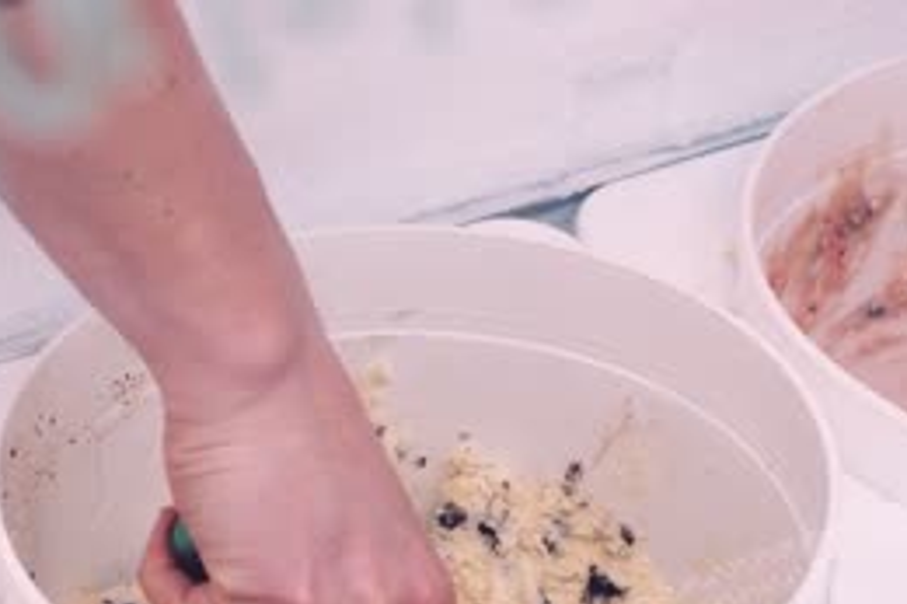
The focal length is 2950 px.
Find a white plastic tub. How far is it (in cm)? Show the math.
Location: (444, 385)
Edge pixels: (5, 602), (821, 441)
Apparent size = √((821 − 5)² + (602 − 441)²) = 832 px
True size ≈ 25.9 cm
Depth = focal length × true size / apparent size = 2950 × 25.9 / 832 = 91.8 cm
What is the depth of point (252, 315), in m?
0.74
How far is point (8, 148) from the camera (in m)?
0.70
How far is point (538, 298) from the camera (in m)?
0.94
